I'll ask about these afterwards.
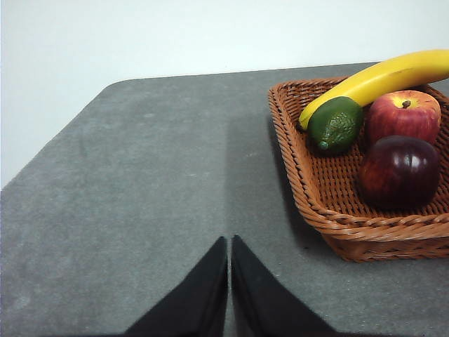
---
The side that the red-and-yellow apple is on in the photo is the right.
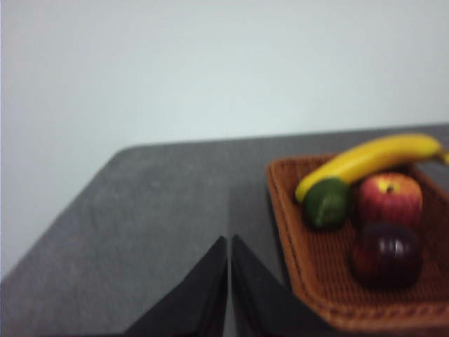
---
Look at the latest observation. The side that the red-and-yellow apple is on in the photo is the right.
